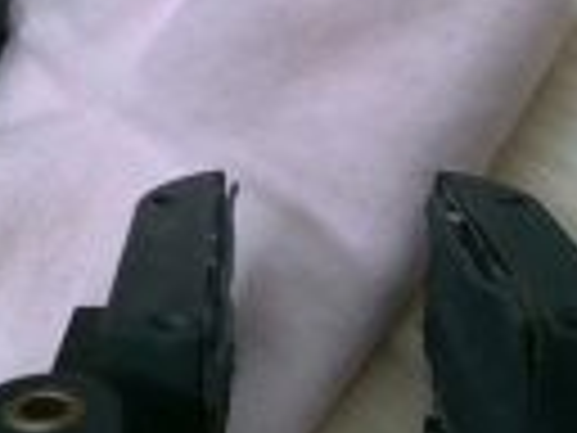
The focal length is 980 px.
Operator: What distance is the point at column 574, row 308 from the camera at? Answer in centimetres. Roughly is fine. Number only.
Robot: 7
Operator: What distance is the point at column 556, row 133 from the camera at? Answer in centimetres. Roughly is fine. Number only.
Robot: 12
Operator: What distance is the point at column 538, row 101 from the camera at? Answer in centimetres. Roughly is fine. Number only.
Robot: 12
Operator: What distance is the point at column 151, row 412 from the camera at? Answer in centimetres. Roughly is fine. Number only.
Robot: 7
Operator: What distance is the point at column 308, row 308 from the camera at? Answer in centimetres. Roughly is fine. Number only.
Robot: 10
